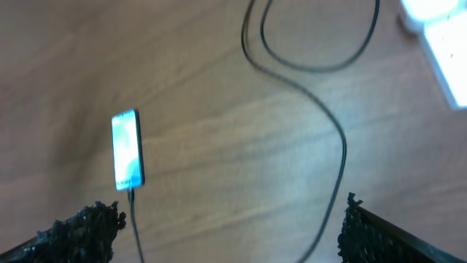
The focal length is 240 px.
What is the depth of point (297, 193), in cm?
34.4
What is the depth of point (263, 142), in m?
0.377
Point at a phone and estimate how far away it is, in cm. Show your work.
Location: (128, 165)
Edge pixels: (124, 111), (130, 188)
Size in the image = sqrt((130 - 124)**2 + (188 - 111)**2) = 77 px
Actual size ~ 16.2 cm
Depth = focal length * actual size / size in the image = 240 * 16.2 / 77 = 50.5 cm
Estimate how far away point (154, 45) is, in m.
0.512
